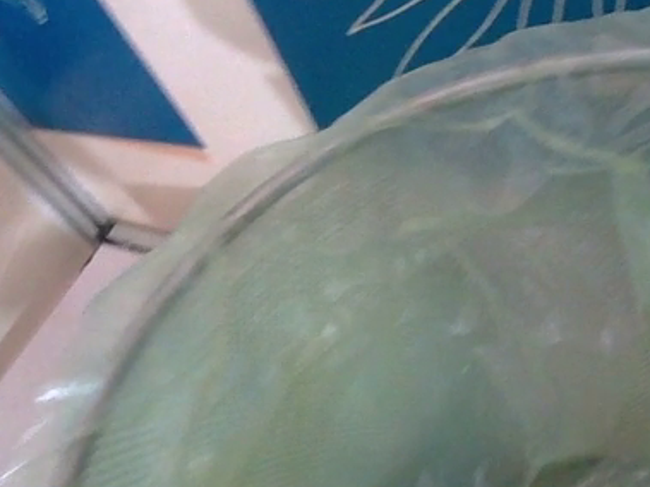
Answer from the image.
Prompt: What is the depth value of the point at (251, 192) (cm)? Answer in JSON.
Response: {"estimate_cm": 21.7}

Prompt: What's the camera's distance to the point at (60, 64) (cm)? Answer in JSON.
Response: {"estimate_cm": 53.3}

Prompt: How much farther away does the point at (35, 64) sit than the point at (417, 114) (cm)? Answer in JSON.
Response: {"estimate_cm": 33.9}

Prompt: Tell which is farther away: the point at (376, 67) or the point at (335, 396). Answer in JSON.
Response: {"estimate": "point at (376, 67)"}

